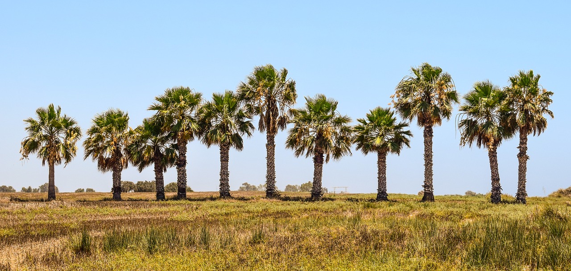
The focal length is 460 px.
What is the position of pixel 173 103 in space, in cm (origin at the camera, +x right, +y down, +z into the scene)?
(-1084, -313, 4412)

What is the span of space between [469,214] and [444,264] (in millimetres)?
13939

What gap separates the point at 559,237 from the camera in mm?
13344

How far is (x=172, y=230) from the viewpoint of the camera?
15.2 meters

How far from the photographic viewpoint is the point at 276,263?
421 inches

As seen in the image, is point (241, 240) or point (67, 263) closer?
point (67, 263)

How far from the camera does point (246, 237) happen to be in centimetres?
1430

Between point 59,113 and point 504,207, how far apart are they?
41.1 meters

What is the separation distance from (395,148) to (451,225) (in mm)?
24941

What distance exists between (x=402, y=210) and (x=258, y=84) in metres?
21.6

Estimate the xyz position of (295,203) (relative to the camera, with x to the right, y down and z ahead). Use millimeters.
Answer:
(778, 5276, 35406)

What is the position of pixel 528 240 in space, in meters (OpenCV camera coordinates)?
(6.82, 2.96, 12.79)

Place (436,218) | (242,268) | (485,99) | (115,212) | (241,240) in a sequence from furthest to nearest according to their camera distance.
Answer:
1. (485,99)
2. (115,212)
3. (436,218)
4. (241,240)
5. (242,268)

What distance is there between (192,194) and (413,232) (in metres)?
43.5

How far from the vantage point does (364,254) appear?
1162 cm

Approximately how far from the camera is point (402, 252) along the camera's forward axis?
38.4 feet

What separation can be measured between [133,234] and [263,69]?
3180 cm

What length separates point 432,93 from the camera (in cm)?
4066

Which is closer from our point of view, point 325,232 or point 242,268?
point 242,268

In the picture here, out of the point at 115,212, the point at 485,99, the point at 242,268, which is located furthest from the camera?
the point at 485,99

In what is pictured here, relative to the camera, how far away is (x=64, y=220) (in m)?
21.9

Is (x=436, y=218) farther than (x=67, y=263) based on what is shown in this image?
Yes

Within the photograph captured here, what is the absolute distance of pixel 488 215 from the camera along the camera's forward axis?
74.2 feet
